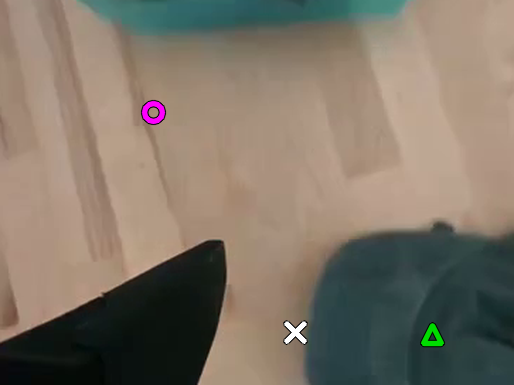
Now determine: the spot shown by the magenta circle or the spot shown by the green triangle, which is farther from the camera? spot shown by the magenta circle
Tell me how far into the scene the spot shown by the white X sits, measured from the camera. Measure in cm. 36.5
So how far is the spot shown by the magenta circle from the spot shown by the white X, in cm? 21.7
